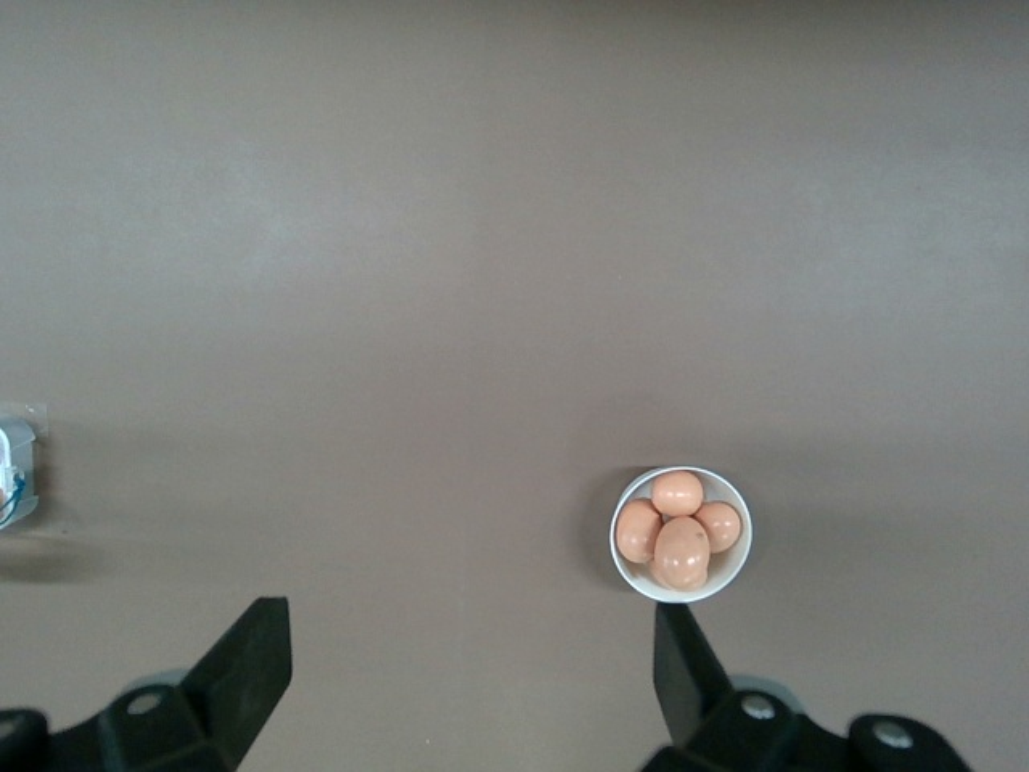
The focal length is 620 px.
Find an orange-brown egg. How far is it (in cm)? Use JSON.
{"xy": [637, 526], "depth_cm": 51.6}
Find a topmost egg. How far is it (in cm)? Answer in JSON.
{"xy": [677, 491], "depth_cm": 51.1}
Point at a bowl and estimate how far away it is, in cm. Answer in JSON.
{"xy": [727, 563], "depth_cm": 52.8}
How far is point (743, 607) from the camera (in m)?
0.57
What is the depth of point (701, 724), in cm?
10.4
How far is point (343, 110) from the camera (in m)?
0.52
